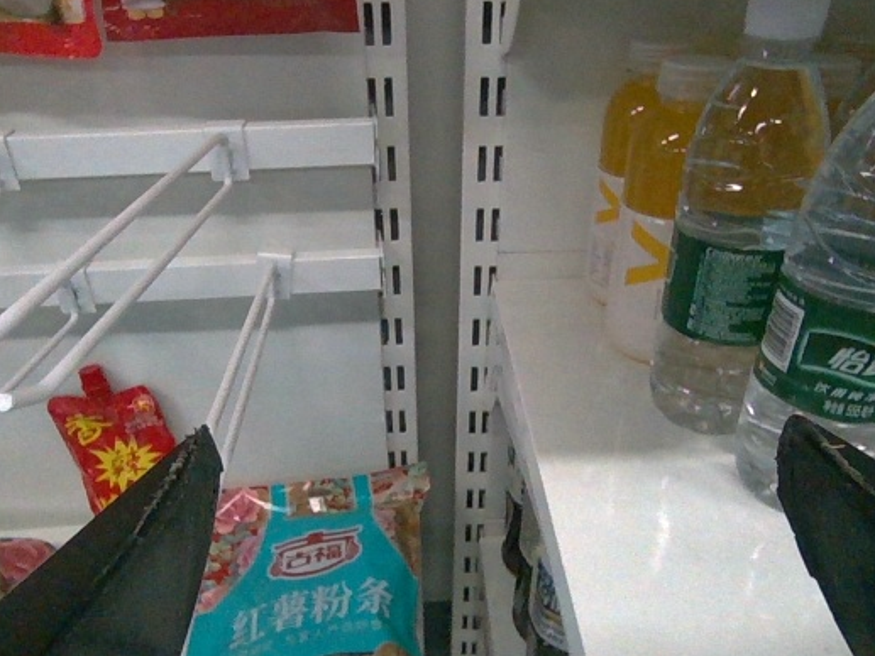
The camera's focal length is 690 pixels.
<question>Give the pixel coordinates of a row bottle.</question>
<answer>column 867, row 257</answer>
